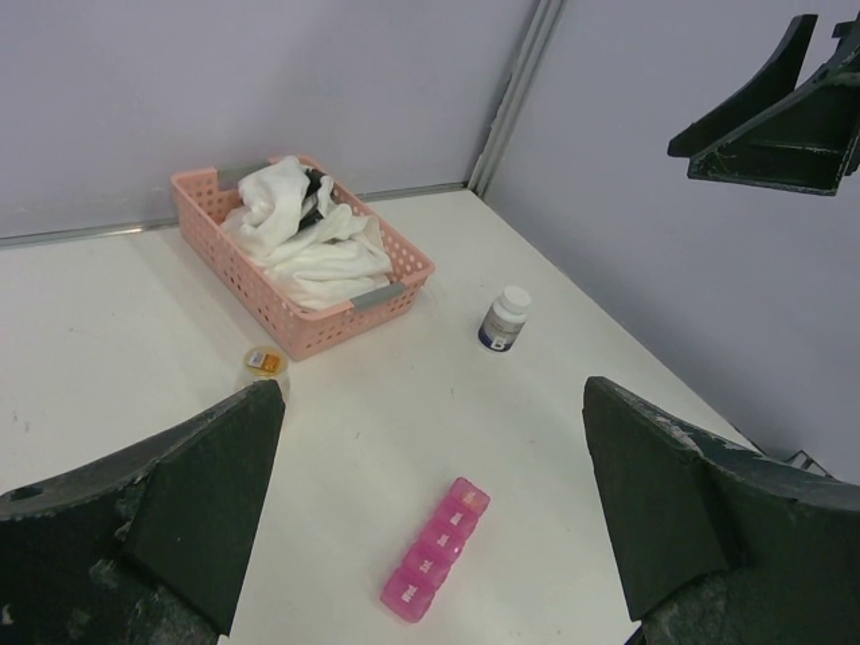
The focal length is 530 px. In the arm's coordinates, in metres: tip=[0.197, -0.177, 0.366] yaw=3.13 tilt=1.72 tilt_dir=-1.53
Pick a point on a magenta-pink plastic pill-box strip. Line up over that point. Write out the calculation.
Magenta-pink plastic pill-box strip: pixel (410, 590)
Where the gripper would land: below the picture
Offset right in the picture: about 0.083 m
Offset up in the picture: about 0.077 m
Picture right, in the arm's axes = (cos(yaw), sin(yaw)) = (cos(3.13), sin(3.13)) = (-1.000, 0.012)
Picture up, in the arm's axes = (-sin(yaw), cos(yaw)) = (-0.012, -1.000)
Move = offset right * picture right + offset up * picture up = 0.083 * (-1.000, 0.012) + 0.077 * (-0.012, -1.000) = (-0.084, -0.076) m
Target = tip + move = (0.197, -0.177) + (-0.084, -0.076) = (0.113, -0.253) m
Length of the move = sqrt((-0.084)^2 + (-0.076)^2) = 0.113 m
Lined up to begin with (within 0.02 m)? 0.113 >= 0.02, so no
